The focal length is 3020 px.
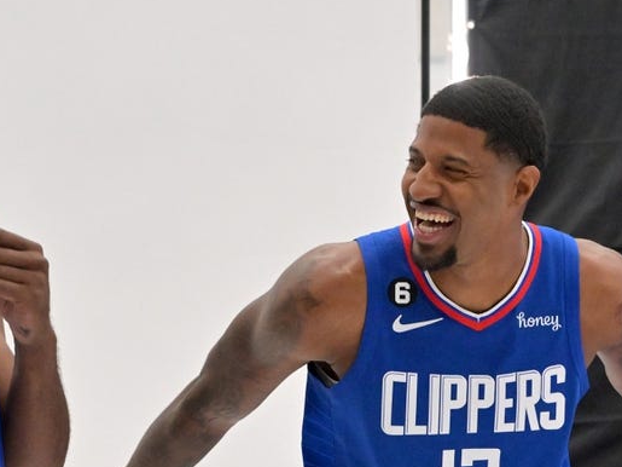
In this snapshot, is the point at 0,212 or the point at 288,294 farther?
the point at 0,212

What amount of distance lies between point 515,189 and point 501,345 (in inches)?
13.7

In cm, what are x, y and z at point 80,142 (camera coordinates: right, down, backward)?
(-76, -30, -997)

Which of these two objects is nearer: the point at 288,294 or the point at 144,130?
the point at 288,294

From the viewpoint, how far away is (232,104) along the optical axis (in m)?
10.4

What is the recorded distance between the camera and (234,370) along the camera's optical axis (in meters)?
6.58

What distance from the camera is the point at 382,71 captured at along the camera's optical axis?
427 inches

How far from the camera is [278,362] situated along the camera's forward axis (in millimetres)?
6535

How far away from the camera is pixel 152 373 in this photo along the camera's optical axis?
10085 millimetres

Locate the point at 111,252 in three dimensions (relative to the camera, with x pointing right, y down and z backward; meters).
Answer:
(-0.66, 0.06, -10.03)

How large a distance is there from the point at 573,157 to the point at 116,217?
173cm

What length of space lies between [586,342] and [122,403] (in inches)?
132

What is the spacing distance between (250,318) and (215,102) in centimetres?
384

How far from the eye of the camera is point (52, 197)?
987 cm

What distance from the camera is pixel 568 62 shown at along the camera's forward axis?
10.8m

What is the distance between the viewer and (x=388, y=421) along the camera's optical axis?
6464 mm

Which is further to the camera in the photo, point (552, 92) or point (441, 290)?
point (552, 92)

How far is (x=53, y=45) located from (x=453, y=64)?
251 cm

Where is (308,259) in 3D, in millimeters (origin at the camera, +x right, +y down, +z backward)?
(-5, 56, -6522)

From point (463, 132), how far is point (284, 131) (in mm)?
4088

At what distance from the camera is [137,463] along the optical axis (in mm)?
6826
